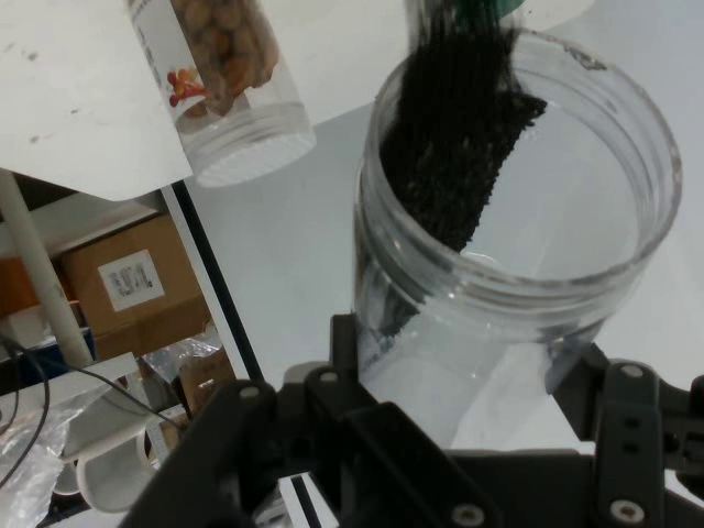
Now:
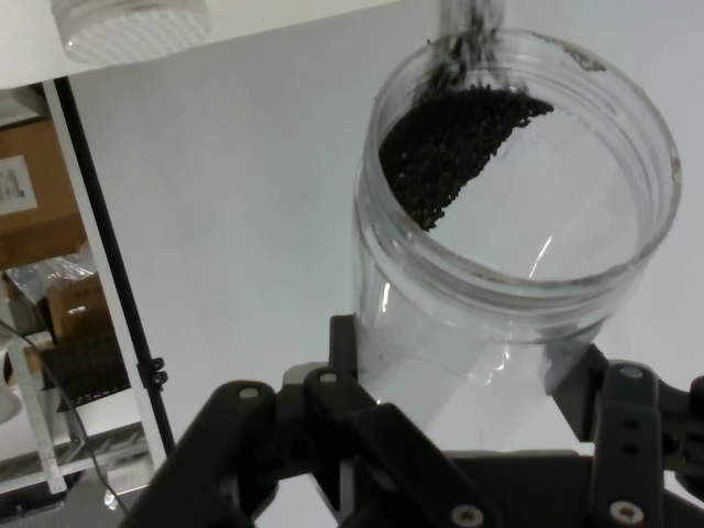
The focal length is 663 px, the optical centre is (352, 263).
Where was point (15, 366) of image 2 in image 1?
[154, 442]
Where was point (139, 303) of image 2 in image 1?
[264, 374]
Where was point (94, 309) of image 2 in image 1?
[221, 381]
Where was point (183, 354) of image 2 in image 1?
hidden
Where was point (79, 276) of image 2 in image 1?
[207, 353]
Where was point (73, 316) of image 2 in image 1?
[203, 389]
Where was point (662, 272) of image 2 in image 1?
out of view
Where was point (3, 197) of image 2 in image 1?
[133, 289]
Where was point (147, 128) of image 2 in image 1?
[255, 210]
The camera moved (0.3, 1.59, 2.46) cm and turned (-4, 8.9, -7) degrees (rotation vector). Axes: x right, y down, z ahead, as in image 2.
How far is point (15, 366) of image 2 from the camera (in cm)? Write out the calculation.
In image 1: (154, 442)
Lens distortion: small
Corrected for the turn = (154, 442) rotated by (4, -8.9, 7) degrees = (21, 370)
Parallax in x = 21 - 15 = 6 px, too small to triangulate
Estimated depth: about 227.2 cm
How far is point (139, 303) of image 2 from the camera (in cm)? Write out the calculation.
In image 1: (264, 374)
Lens distortion: small
Corrected for the turn = (264, 374) rotated by (4, -8.9, 7) degrees = (147, 312)
Parallax in y = 312 - 303 = 9 px, too small to triangulate
Estimated depth: about 105.1 cm
